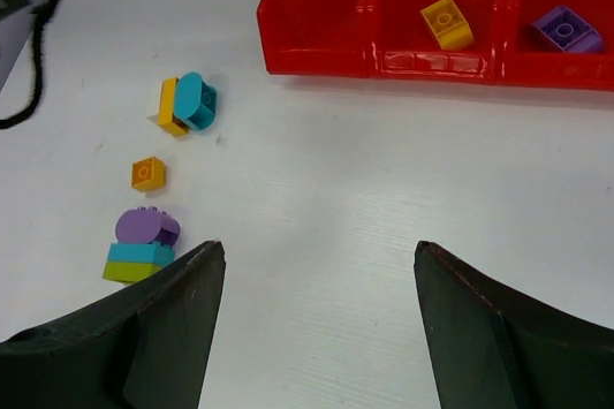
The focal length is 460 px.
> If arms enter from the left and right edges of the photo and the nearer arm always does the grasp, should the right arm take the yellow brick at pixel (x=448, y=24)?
Yes.
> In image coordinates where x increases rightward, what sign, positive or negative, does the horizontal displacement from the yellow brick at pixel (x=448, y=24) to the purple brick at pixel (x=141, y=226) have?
Negative.
